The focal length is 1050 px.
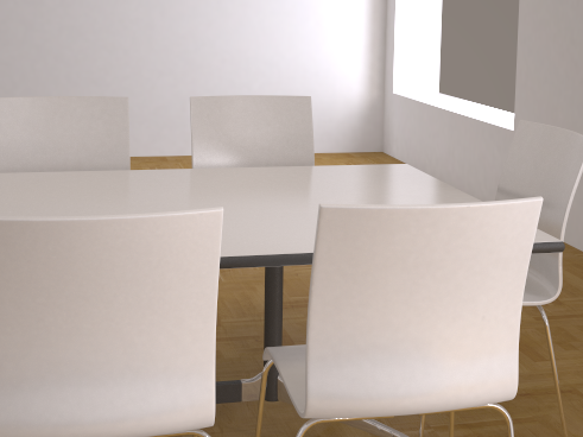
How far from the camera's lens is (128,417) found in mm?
2093

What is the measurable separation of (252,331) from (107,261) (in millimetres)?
2279

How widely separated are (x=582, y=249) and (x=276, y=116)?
2.25 meters

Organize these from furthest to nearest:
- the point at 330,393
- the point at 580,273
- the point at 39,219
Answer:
the point at 580,273 → the point at 330,393 → the point at 39,219

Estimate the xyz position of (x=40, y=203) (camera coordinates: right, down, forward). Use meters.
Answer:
(-0.71, -0.04, 3.02)

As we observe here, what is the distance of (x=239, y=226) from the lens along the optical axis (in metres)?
2.77

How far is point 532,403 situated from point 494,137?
3294mm

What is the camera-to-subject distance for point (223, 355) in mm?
3940

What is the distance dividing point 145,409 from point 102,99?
2047mm

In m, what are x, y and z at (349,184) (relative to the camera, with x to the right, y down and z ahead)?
(0.19, -0.11, 3.37)

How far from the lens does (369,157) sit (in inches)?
336

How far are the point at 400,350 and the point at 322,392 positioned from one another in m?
0.18

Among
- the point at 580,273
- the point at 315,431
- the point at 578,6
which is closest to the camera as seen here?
the point at 315,431

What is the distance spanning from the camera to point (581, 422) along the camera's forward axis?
11.1ft

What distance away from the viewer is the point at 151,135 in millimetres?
8378

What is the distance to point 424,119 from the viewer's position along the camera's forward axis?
7.81 m

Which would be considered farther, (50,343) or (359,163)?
(359,163)

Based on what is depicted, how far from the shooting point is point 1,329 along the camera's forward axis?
201 centimetres

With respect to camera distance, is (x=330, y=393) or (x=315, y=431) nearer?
(x=330, y=393)

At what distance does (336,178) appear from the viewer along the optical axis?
11.4ft

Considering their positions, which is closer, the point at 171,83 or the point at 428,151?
the point at 428,151

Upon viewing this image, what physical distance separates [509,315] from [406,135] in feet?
19.8

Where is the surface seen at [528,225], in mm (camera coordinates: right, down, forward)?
(490, 13, 2162)
